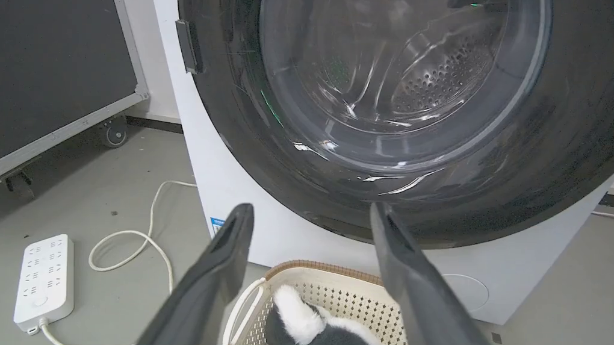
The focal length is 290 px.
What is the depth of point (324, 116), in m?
0.436
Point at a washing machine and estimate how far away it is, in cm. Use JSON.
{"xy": [460, 103], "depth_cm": 37.3}
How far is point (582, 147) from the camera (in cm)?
28.6
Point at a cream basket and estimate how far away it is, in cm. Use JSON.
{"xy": [337, 288], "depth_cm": 50.0}
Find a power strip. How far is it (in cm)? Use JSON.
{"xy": [46, 286], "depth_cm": 59.0}
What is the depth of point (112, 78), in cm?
101.0
